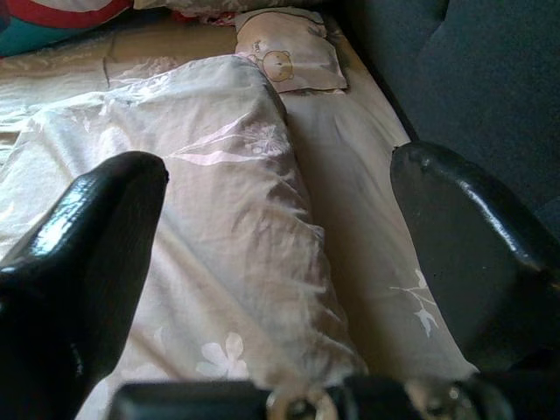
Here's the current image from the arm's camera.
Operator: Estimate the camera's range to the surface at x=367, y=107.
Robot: 62.3 centimeters
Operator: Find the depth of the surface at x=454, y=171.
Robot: 7.1 centimeters
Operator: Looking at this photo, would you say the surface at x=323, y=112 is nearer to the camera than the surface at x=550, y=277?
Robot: no
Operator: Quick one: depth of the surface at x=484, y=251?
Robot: 6.3 centimeters
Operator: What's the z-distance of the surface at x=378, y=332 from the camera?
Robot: 37.4 centimeters
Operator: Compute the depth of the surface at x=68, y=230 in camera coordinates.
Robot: 5.8 centimeters
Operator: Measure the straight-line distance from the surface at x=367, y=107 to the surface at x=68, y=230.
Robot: 62.2 centimeters
